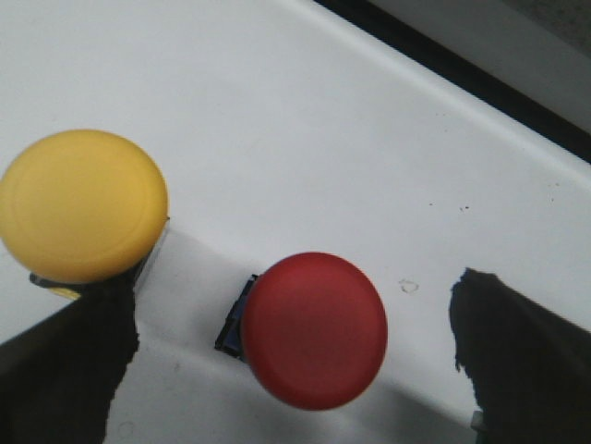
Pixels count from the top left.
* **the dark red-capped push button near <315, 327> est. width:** 1.5 in
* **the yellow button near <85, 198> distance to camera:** 4.3 in
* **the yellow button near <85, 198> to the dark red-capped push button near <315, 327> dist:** 2.6 in
